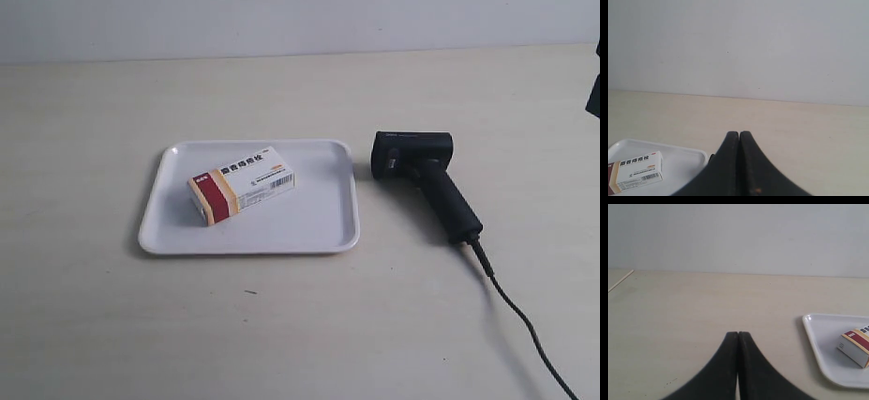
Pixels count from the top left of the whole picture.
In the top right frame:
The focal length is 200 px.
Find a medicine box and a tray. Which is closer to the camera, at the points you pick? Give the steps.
Medicine box: pixel (636, 172), depth: about 42.1 cm
Tray: pixel (686, 159), depth: about 47.0 cm
Comparison: 42.1 < 47.0
Closer: medicine box
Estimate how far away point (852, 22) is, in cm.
46.3
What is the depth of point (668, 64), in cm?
66.8
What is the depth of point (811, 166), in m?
0.426
